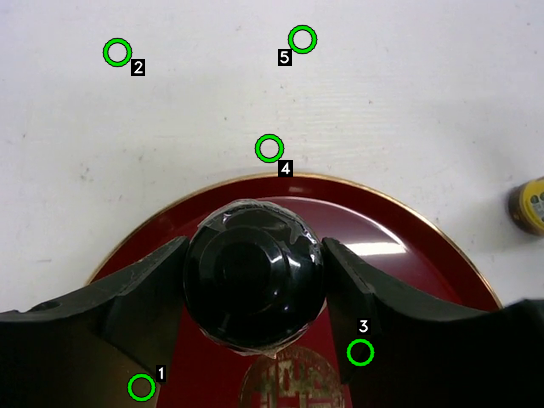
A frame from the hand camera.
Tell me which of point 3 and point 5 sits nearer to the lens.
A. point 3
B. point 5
A
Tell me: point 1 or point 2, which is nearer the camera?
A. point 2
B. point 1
B
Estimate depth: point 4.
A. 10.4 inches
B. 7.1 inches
A
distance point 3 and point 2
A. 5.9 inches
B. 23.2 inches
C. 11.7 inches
C
